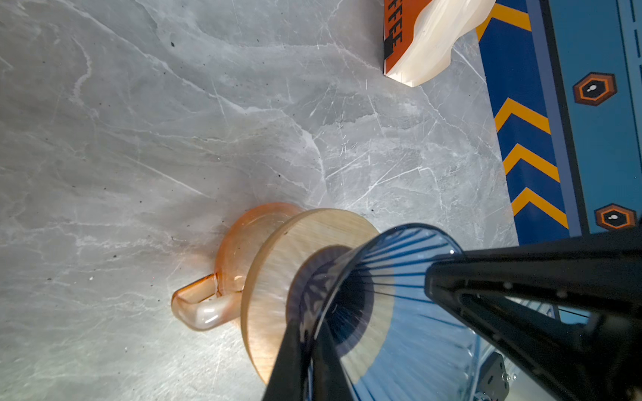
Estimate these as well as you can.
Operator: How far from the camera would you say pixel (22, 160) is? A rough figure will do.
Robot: approx. 14 cm
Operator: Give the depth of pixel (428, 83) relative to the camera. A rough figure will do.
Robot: approx. 36 cm
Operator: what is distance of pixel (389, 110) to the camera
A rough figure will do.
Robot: approx. 31 cm
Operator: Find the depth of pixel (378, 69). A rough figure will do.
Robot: approx. 31 cm
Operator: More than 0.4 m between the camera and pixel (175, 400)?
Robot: no
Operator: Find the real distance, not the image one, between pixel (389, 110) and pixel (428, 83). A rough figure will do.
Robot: approx. 9 cm
